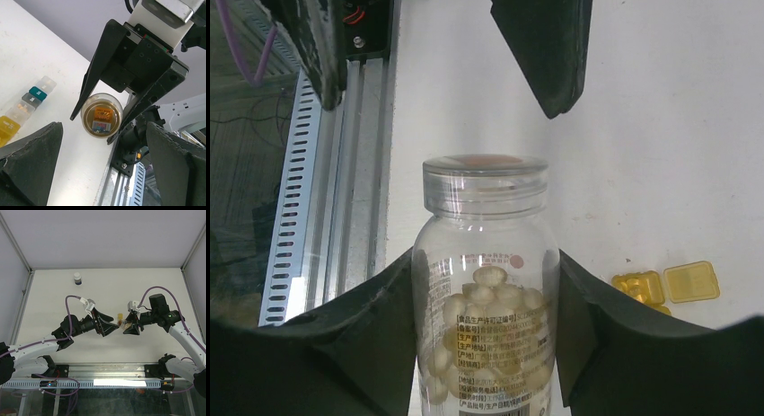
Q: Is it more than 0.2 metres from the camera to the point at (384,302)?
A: no
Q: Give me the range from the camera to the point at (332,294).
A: roughly 0.344 metres
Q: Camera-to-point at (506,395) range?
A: roughly 0.108 metres
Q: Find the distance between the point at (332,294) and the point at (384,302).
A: roughly 0.291 metres
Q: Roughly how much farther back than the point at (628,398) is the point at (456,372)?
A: roughly 0.040 metres
